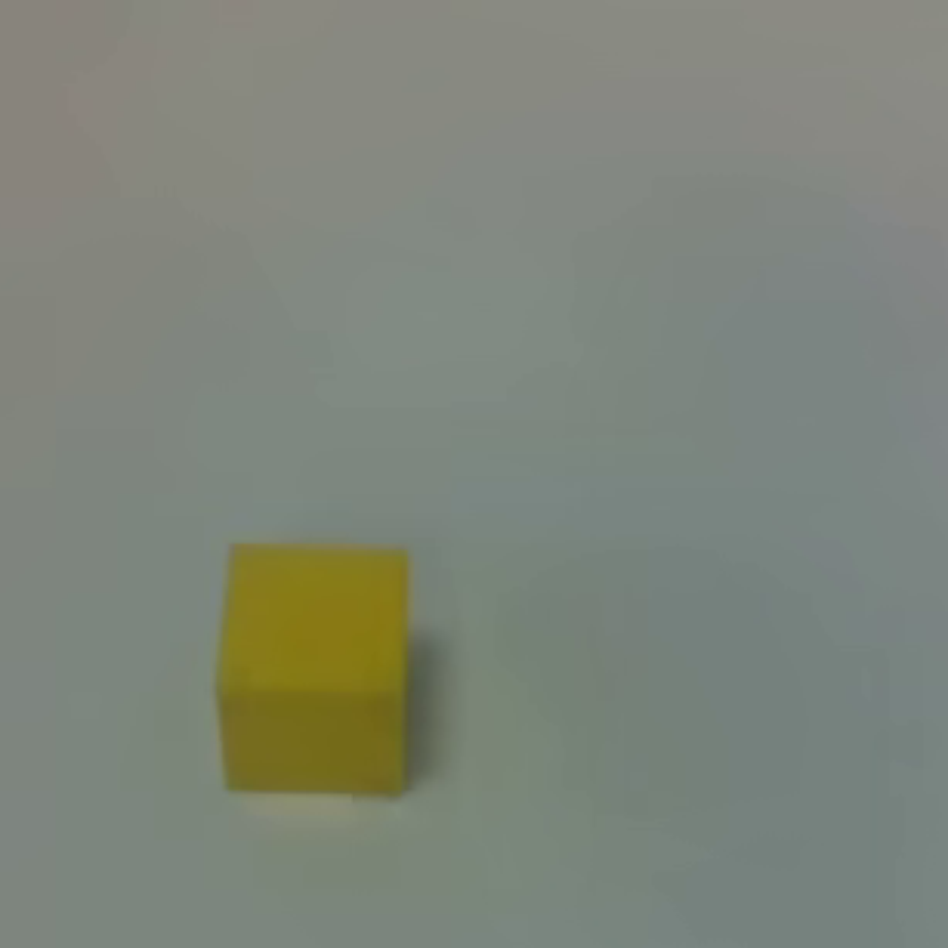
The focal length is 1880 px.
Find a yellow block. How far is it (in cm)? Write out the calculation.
Pixel: (310, 665)
Endpoints: (313, 545), (313, 792)
Span in the image = 792 - 545 = 247 px
Physical span ≈ 5.5 cm
Distance = focal length * physical span / span in the image = 1880 * 5.5 / 247 = 41.9 cm
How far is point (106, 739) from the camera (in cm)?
42.6
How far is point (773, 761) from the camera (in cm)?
43.3
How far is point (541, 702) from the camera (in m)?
0.439
